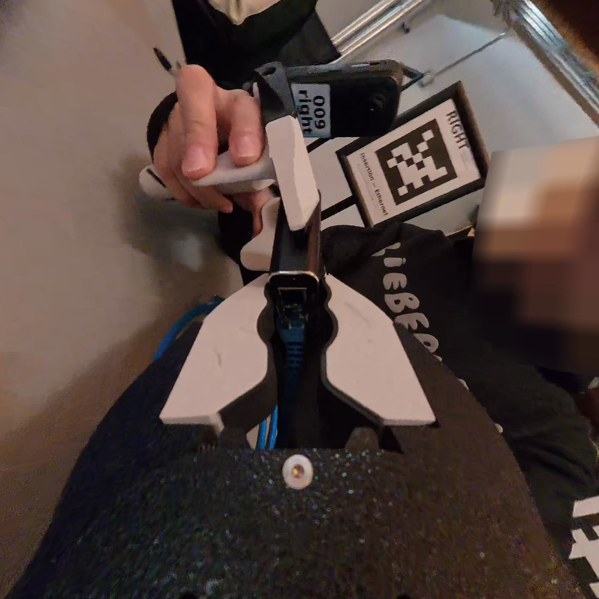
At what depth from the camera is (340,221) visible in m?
2.42

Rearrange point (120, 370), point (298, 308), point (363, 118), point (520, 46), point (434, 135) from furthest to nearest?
point (520, 46) → point (434, 135) → point (363, 118) → point (120, 370) → point (298, 308)

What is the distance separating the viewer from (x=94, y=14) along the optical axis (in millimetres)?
246

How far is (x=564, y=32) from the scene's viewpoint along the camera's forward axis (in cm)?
209.6

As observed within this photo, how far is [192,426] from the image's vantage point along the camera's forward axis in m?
0.06

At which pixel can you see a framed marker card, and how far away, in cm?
[418, 162], 63.1 cm

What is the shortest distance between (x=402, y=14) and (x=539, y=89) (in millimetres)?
1626

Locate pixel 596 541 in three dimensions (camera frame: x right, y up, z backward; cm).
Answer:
(56.7, -46.2, -47.9)

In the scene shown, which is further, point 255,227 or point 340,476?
point 255,227

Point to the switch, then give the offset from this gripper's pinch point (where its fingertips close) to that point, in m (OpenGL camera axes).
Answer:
(296, 246), offset (-0.001, 0.012, 0.034)

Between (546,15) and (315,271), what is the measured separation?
12.469ft

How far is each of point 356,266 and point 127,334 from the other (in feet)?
1.09

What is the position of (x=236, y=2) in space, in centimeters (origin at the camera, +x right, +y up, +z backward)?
(-16.1, 76.4, -64.6)

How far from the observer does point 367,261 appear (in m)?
0.41

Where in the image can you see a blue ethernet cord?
[293,353]

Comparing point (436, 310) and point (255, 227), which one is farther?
point (436, 310)

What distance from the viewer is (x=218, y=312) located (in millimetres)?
97

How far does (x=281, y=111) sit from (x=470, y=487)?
0.15m

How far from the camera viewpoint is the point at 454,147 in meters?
0.60

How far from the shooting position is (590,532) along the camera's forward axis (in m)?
0.49
